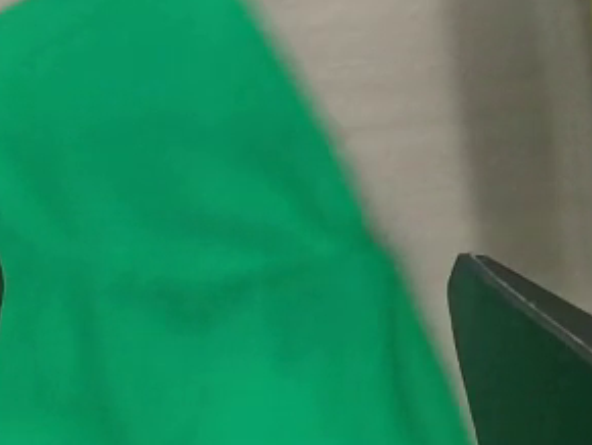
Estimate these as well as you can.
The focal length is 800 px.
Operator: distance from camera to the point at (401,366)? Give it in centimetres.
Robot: 34.1 cm
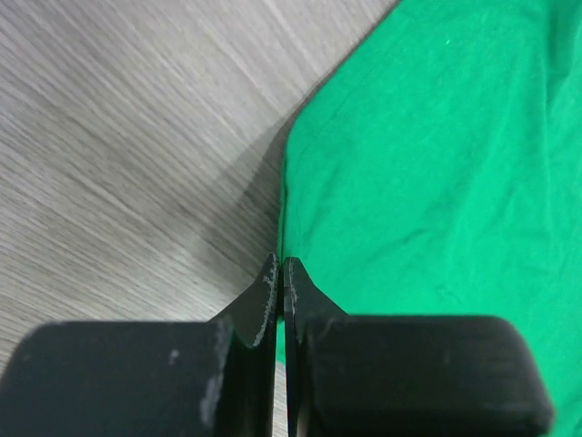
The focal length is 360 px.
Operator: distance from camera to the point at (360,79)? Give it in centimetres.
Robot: 19.3 cm
